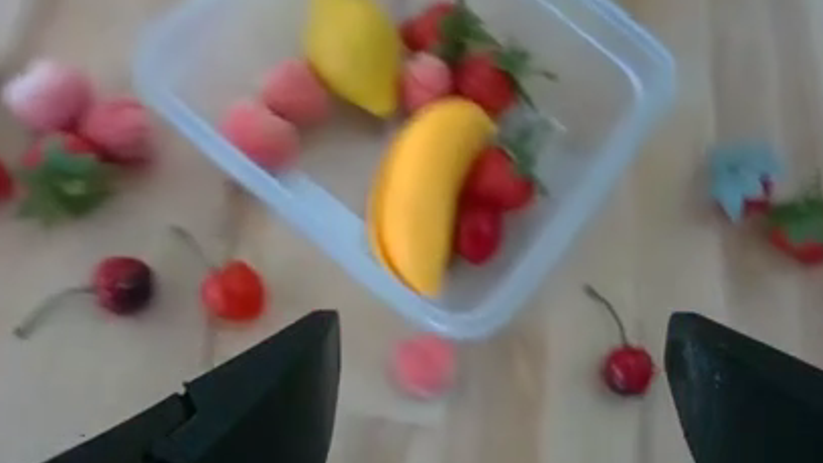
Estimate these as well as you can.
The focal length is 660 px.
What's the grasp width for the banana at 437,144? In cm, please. 3.5 centimetres
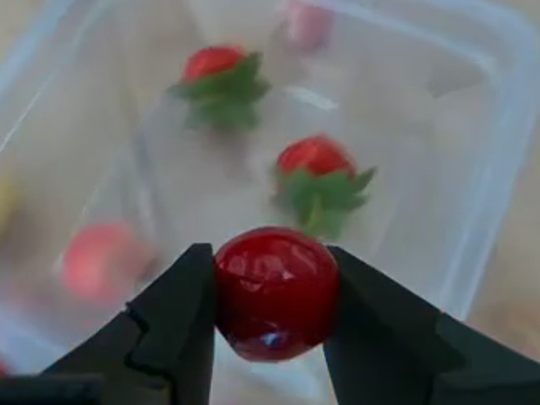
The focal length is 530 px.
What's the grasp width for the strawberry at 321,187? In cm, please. 3.9 centimetres
